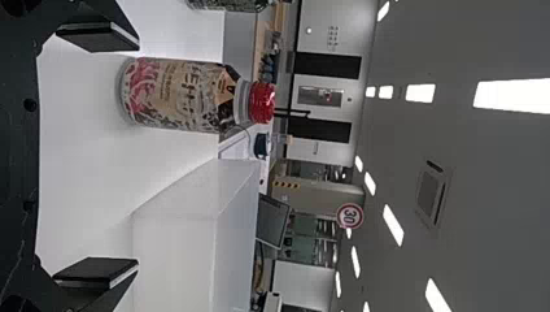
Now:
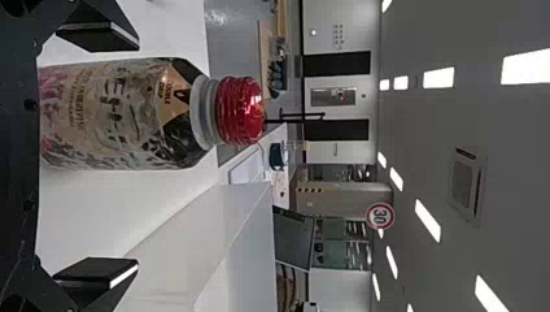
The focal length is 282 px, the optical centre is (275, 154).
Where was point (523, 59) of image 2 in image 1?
[495, 86]
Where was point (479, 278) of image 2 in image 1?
[430, 282]
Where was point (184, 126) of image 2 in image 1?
[229, 108]
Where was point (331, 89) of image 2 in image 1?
[319, 88]
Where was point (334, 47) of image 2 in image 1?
[327, 48]
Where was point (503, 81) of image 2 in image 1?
[475, 104]
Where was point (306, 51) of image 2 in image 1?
[300, 48]
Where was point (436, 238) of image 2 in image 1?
[398, 242]
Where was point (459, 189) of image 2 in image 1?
[425, 198]
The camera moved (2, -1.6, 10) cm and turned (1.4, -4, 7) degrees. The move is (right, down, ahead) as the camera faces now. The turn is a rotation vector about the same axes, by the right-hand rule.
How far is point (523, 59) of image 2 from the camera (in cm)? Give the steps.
Same point in image 1: (495, 86)
Lens distortion: small
Corrected for the turn = (495, 86) rotated by (-1.4, 4, -7) degrees = (516, 61)
Disparity in x = 516 − 523 = -7 px, too small to triangulate
Estimated depth ≈ 244.4 cm
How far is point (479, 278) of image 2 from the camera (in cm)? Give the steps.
Same point in image 1: (430, 282)
Lens distortion: small
Corrected for the turn = (430, 282) rotated by (-1.4, 4, -7) degrees = (475, 274)
Disparity in x = 475 − 479 = -4 px, too small to triangulate
Estimated depth ≈ 310.8 cm
